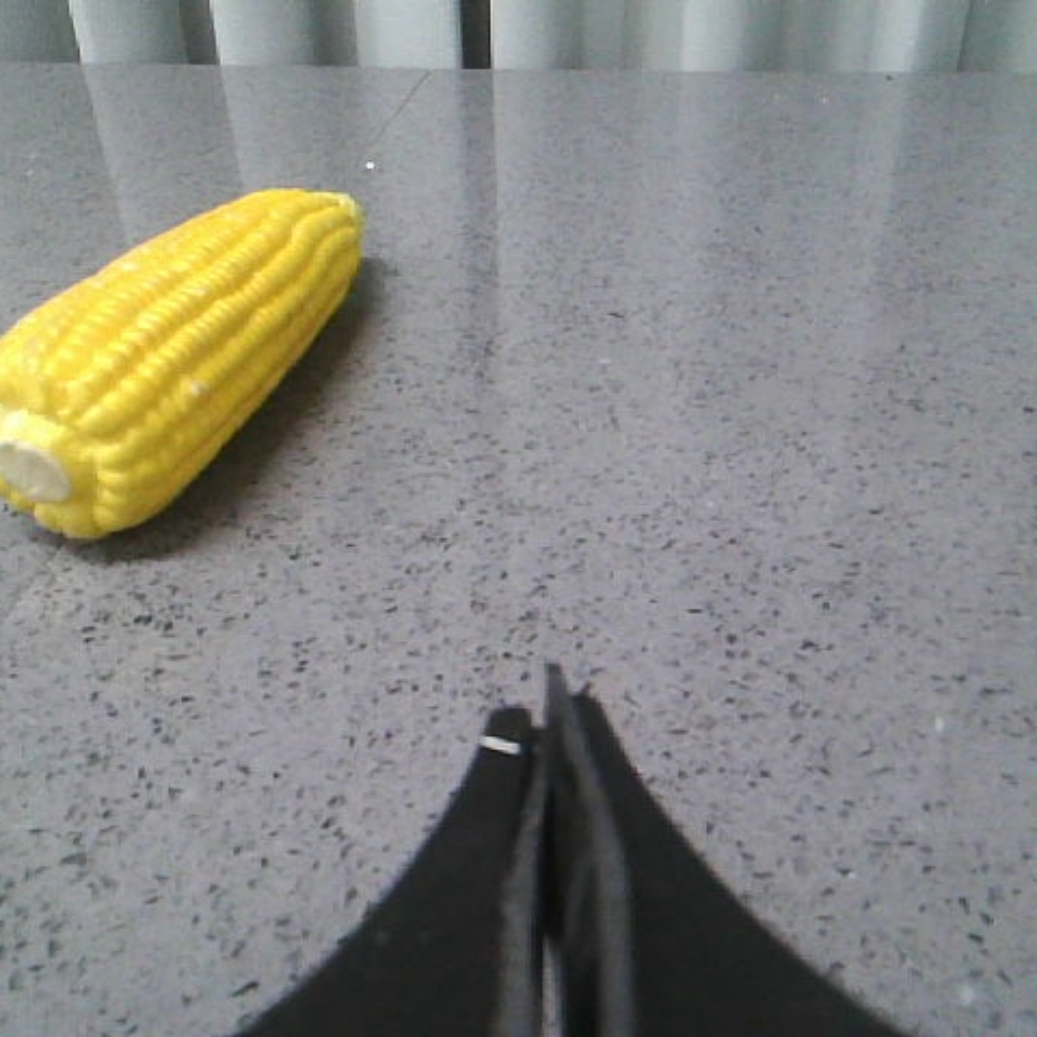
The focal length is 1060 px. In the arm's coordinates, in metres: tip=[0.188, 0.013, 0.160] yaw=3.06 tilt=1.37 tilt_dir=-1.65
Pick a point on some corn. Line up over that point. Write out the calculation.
Corn: at (160, 357)
Going straight down, the gripper lands: below the image
Error right in the image ~ -0.085 m
Error up in the image ~ 0.132 m
Image right, in the arm's axes = (cos(yaw), sin(yaw)) = (cos(3.06), sin(3.06)) = (-0.997, 0.082)
Image up, in the arm's axes = (-sin(yaw), cos(yaw)) = (-0.082, -0.997)
Move = error right * image right + error up * image up = -0.085 * (-0.997, 0.082) + 0.132 * (-0.082, -0.997) = (0.074, -0.139) m
Goal = tip + move = (0.188, 0.013) + (0.074, -0.139) = (0.262, -0.126) m
Length of the move = sqrt(0.074**2 + (-0.139)**2) = 0.157 m
Lined up already (within 0.02 m)? 0.157 >= 0.02, so no
